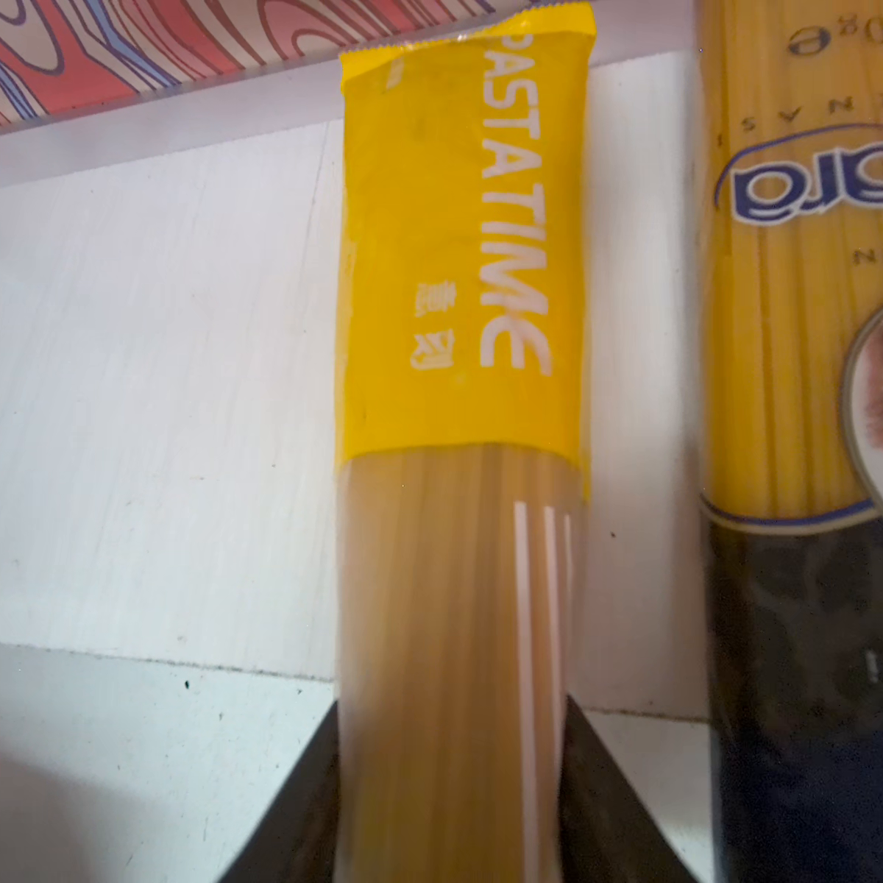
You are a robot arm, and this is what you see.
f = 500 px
Question: I want to touch the yellow PASTATIME bag at (464,121). How should I move, in my own frame in centimeters? Positive means right and down and forward.
Answer: 0.8, -10.0, 10.3

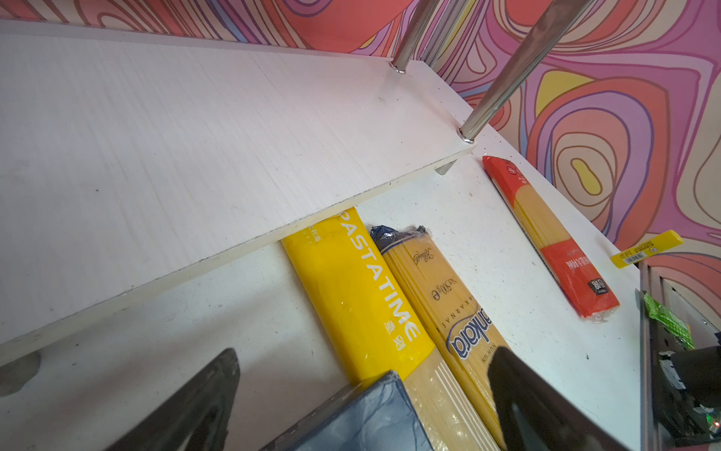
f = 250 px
Question: I want to touch the spaghetti box at (369,418). How should I move, in my own frame in centimeters? Positive means right and down and forward.
Answer: 0.4, 4.6, 0.7

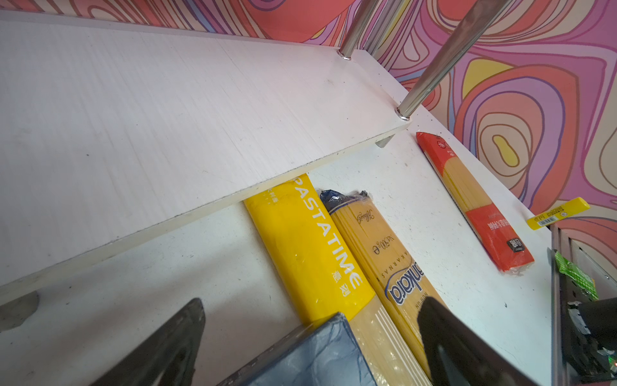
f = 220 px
Question: I want to touch the spaghetti box at (313,357). How should I move, in my own frame in centimeters? Use signs: + is right and down and forward.
Answer: 0.3, 4.2, 0.5

